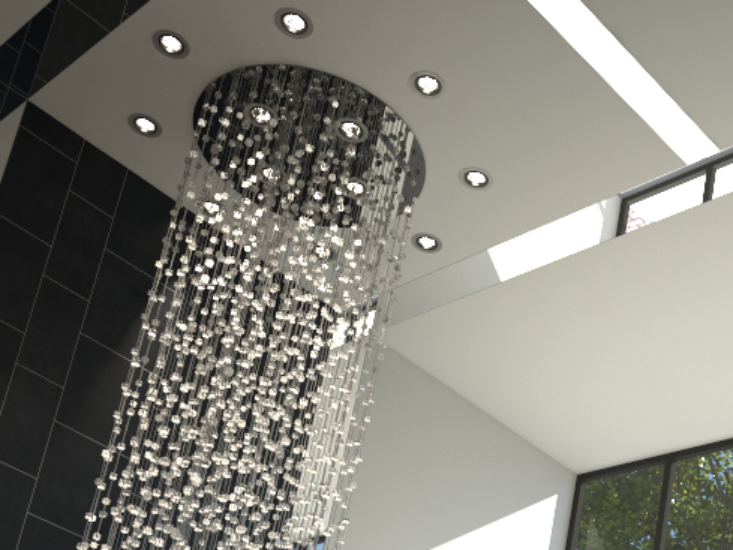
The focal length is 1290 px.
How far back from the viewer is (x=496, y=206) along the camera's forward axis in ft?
25.4

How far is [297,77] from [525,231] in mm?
1588

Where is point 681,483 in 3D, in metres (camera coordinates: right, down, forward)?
(2.33, 1.47, 9.47)

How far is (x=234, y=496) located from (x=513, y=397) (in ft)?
11.0

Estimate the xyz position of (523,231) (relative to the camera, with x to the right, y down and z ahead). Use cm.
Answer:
(92, -24, 788)

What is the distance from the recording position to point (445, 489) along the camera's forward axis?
924 cm

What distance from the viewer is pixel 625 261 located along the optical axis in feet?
25.9

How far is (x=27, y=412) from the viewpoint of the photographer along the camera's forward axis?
723cm

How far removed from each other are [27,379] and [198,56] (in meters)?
1.91

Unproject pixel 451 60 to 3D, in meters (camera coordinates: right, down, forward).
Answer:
(0.43, -1.00, 6.90)

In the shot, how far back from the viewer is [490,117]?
23.5 feet

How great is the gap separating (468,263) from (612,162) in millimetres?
1323

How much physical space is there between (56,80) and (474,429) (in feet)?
12.3

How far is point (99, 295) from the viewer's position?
7.79m

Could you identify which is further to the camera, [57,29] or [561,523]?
[561,523]

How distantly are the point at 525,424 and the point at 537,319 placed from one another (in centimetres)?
145

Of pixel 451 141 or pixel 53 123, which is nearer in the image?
pixel 451 141

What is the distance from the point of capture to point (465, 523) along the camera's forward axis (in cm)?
928

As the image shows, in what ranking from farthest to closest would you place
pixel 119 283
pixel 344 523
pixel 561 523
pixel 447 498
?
pixel 561 523 → pixel 447 498 → pixel 119 283 → pixel 344 523

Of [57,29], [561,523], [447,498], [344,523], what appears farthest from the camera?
[561,523]

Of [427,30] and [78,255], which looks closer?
[427,30]

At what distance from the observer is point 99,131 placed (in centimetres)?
798

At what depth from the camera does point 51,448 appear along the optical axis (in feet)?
23.8
